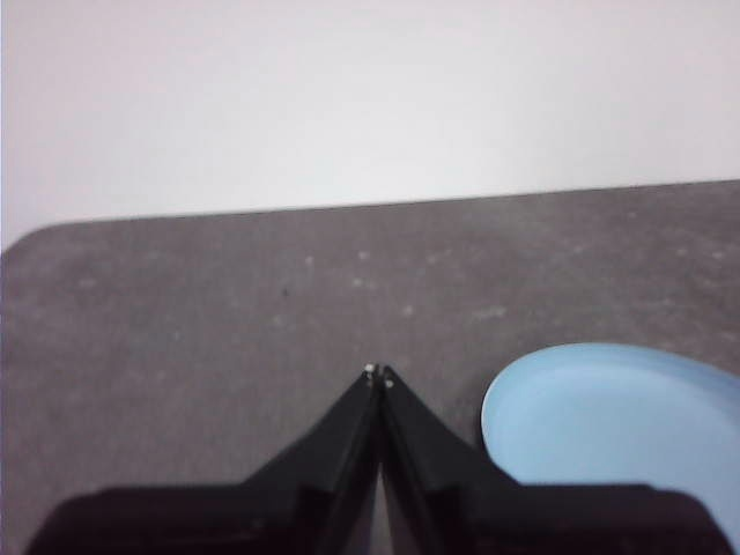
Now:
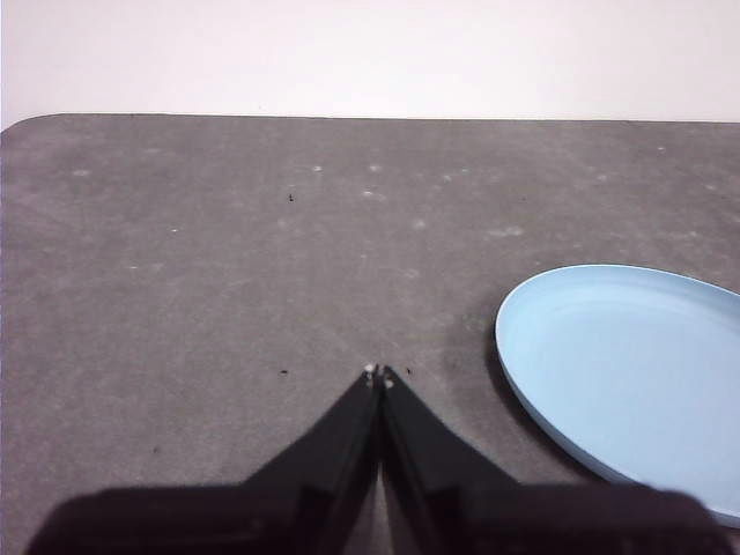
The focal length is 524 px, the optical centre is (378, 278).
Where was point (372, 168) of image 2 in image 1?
[361, 255]
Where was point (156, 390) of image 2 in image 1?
hidden
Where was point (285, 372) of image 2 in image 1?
hidden
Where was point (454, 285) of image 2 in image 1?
[443, 371]
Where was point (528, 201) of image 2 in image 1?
[509, 279]
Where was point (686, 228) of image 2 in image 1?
[659, 296]
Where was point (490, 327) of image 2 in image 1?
[478, 412]
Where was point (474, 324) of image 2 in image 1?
[464, 410]
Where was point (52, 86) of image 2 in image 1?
[57, 198]
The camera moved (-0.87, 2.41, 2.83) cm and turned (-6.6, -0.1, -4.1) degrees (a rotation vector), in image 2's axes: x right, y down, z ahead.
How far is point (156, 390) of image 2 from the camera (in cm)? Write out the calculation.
Match in image 1: hidden, so can't triangulate
Depth by eye: about 28.5 cm
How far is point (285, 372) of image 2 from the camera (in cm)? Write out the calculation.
Match in image 1: hidden, so can't triangulate
Depth by eye: about 30.1 cm
